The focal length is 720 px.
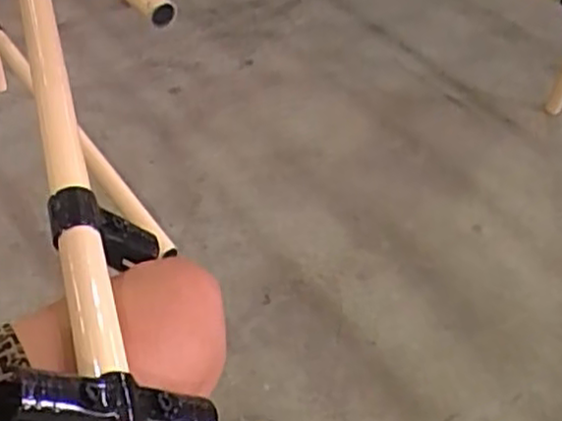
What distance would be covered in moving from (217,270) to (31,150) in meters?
0.38

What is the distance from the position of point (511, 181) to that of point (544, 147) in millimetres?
117

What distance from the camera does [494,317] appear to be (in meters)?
1.08

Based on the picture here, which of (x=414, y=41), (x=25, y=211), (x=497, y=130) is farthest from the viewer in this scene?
(x=414, y=41)

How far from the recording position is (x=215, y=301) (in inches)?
18.51

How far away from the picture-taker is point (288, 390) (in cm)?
97.5

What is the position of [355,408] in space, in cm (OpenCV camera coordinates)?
(9.8, 26.4, 97.6)

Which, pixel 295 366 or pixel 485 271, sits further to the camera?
pixel 485 271

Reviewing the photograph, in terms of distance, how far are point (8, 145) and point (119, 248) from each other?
797 millimetres

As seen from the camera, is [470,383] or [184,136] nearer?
[470,383]

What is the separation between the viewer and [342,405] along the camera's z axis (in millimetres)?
977

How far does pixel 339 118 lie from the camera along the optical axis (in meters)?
1.33

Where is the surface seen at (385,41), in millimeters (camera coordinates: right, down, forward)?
(221, -359, 1557)

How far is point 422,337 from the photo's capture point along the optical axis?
1051 millimetres

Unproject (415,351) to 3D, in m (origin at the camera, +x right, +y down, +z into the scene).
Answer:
(0.187, 0.198, 1.034)

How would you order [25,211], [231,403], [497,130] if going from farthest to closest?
[497,130] > [25,211] > [231,403]

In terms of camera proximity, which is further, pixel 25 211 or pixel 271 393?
pixel 25 211

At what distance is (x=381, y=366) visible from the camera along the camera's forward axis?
1.02m

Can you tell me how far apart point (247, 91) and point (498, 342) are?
2.131ft

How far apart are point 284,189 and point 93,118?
1.235ft

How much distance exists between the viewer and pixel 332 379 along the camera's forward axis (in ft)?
3.27

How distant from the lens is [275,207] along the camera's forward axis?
1195 millimetres

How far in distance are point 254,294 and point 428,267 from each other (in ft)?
0.90
